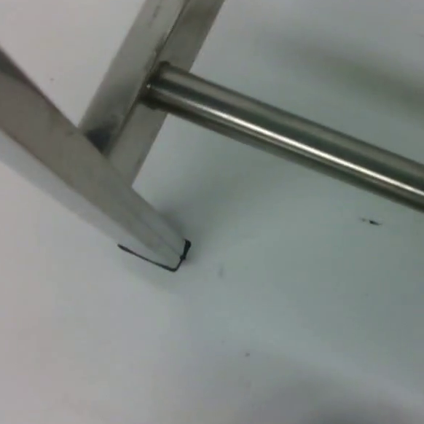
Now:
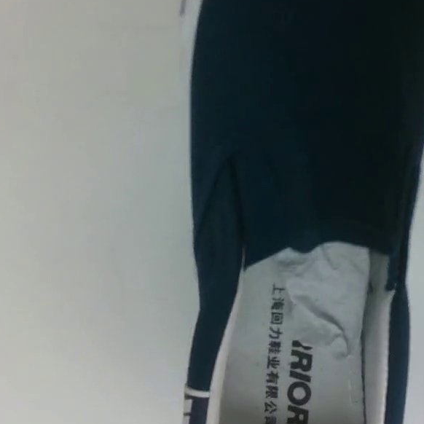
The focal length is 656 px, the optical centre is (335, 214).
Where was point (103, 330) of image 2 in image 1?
out of view
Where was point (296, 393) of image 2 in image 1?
out of view
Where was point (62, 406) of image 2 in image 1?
out of view
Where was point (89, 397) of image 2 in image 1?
out of view
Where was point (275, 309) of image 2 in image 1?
out of view
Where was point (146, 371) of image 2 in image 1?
out of view
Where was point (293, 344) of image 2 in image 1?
out of view
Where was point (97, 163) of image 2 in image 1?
out of view
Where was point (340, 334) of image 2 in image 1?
out of view
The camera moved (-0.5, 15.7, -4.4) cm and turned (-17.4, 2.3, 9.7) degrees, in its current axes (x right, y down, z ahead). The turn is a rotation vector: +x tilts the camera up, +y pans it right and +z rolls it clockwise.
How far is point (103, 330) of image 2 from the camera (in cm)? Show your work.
Match in image 1: out of view, so can't triangulate
Depth by eye ≈ 26.8 cm
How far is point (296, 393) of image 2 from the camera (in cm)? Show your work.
Match in image 1: out of view, so can't triangulate
Depth by eye ≈ 25.1 cm
